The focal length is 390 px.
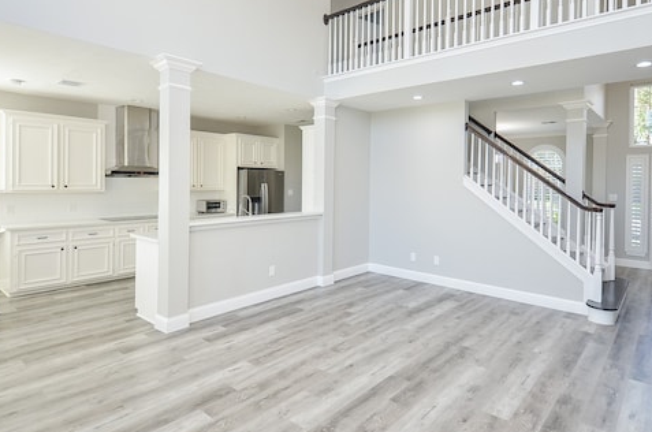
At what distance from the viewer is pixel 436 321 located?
163 inches

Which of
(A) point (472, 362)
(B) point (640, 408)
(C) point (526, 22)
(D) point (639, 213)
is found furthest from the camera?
(D) point (639, 213)

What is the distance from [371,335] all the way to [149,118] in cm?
486

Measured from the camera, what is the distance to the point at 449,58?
4.04m

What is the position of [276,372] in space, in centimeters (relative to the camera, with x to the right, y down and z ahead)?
(-37, 120, 310)

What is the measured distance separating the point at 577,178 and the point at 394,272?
2.95 meters

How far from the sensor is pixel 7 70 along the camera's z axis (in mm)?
4275

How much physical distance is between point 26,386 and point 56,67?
117 inches

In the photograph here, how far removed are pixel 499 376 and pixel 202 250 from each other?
307 cm

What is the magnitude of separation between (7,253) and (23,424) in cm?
349

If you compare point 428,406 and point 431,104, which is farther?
point 431,104

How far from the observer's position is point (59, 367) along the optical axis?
3280 mm

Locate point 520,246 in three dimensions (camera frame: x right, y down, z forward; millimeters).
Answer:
(2444, 382, 4725)

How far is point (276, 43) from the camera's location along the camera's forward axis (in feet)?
15.5

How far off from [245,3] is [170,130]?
175cm

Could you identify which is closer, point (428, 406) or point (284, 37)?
point (428, 406)

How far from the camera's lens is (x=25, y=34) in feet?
10.4

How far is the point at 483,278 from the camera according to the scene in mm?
5086

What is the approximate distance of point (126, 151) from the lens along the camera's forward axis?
6140 millimetres

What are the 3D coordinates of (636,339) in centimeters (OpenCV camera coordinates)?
(300, 119, 359)

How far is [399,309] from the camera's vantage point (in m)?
4.53

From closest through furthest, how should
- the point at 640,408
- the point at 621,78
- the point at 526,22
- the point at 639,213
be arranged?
1. the point at 640,408
2. the point at 621,78
3. the point at 526,22
4. the point at 639,213

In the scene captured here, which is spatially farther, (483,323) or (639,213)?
(639,213)
